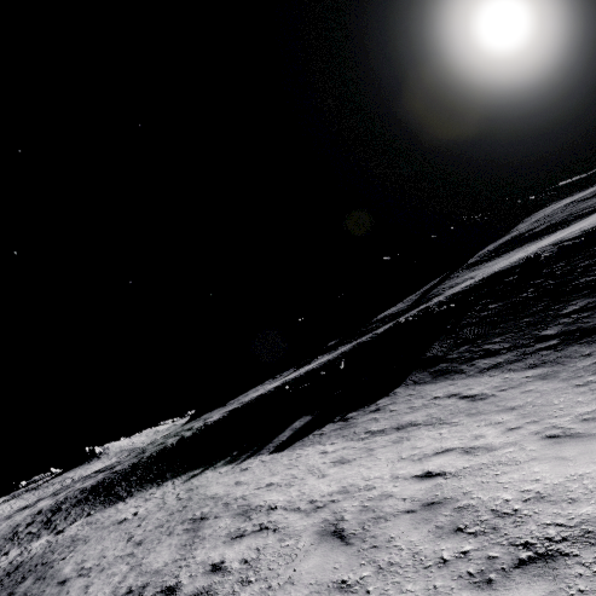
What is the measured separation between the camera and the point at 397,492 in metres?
6.91

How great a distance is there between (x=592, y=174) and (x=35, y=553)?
320 feet

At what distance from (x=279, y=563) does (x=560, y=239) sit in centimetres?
2580

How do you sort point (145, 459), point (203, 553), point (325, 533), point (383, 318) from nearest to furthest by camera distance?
point (325, 533)
point (203, 553)
point (145, 459)
point (383, 318)

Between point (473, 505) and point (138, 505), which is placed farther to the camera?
point (138, 505)

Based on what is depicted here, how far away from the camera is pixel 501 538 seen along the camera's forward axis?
4382mm

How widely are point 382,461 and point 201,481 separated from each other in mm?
10805

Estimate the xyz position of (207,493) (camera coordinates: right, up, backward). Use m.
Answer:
(-3.07, -6.73, -14.02)

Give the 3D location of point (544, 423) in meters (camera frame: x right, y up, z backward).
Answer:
(4.62, -2.34, -7.10)

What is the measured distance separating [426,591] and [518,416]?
518 cm

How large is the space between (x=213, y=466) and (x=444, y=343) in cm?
1236

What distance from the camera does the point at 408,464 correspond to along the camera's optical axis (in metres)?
8.01

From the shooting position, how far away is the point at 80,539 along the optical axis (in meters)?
16.4

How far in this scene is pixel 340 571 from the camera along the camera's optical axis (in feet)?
17.5

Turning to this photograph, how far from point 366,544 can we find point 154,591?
15.0ft

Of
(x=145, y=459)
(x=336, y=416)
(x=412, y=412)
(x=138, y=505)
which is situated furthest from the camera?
(x=145, y=459)

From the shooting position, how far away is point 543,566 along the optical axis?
369 cm

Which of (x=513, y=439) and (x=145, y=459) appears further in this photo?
(x=145, y=459)

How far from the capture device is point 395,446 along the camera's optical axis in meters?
9.63

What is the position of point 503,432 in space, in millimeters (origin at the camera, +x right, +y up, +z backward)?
(4067, -2627, -7539)

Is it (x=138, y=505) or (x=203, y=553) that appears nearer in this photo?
(x=203, y=553)

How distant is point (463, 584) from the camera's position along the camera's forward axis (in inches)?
157

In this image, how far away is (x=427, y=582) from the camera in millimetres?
4282
